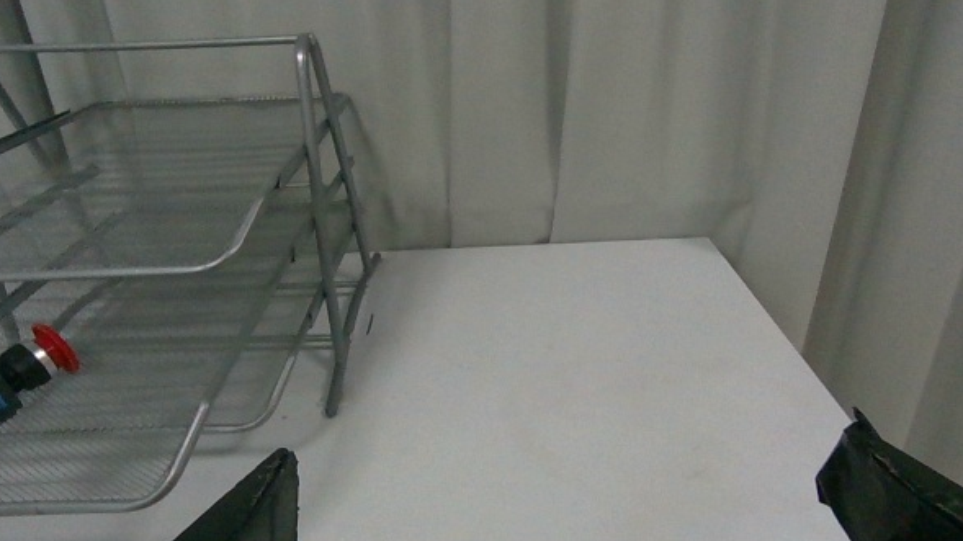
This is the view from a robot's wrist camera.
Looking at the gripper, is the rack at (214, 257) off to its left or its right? left
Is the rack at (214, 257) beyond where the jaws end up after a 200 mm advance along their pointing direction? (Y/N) Y
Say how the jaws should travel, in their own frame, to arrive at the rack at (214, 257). left by 169 mm; down by 98 mm; forward by 269 mm
